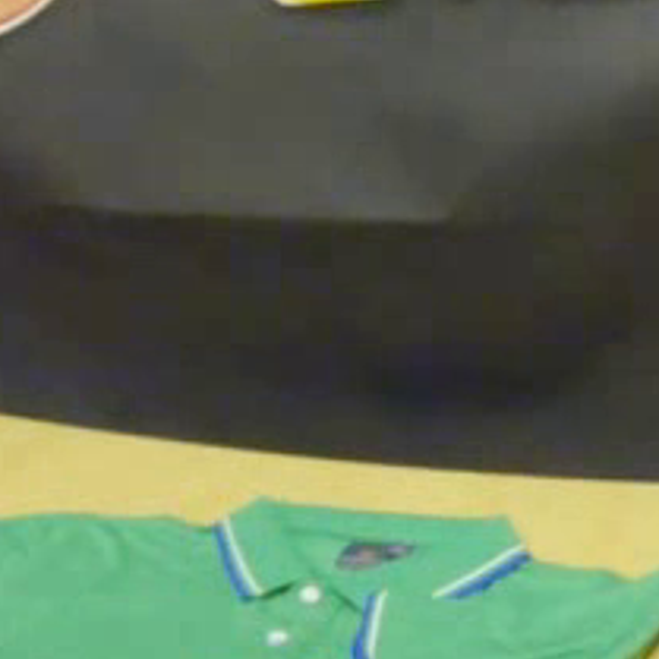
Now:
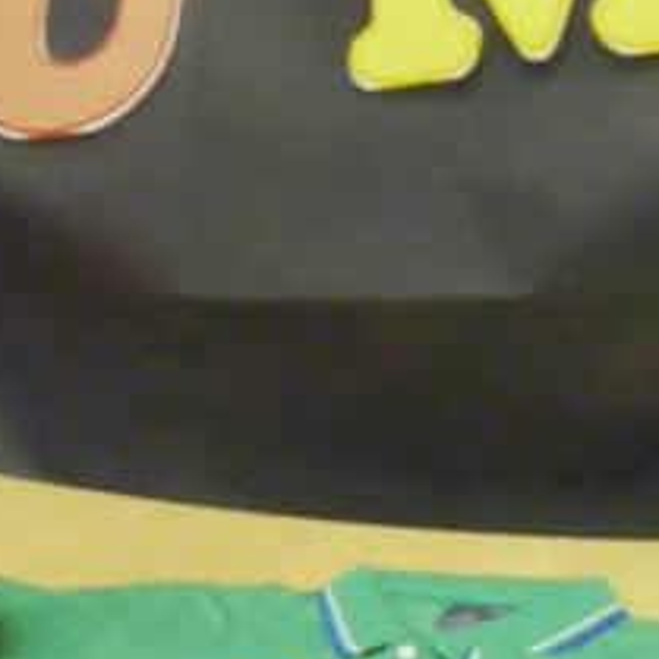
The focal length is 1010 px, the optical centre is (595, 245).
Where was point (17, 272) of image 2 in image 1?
out of view
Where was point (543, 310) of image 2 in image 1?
[446, 241]
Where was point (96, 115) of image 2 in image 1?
out of view
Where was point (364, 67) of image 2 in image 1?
out of view
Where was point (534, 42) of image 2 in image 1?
out of view
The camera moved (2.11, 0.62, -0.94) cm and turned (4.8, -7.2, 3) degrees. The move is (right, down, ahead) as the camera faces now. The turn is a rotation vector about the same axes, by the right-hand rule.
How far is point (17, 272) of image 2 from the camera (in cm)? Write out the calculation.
Same point in image 1: out of view, so can't triangulate
Depth ≈ 81.9 cm
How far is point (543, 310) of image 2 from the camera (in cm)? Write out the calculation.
Same point in image 1: (446, 241)
Lens distortion: too large to triangulate
Depth ≈ 68.7 cm
